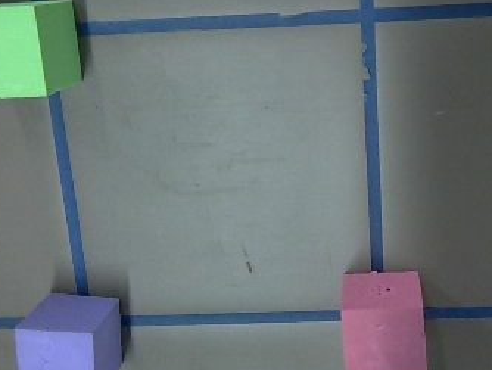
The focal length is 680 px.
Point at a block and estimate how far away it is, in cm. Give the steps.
Pixel: (12, 49)
Edge pixels: (10, 5), (17, 96)
Size in pixels = √((17 - 10)² + (96 - 5)²) = 91 px
Physical size ≈ 6.2 cm
Depth = focal length × physical size / size in pixels = 680 × 6.2 / 91 = 46.3 cm
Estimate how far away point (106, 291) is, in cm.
56.5
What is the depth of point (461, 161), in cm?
52.5
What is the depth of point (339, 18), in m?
0.500
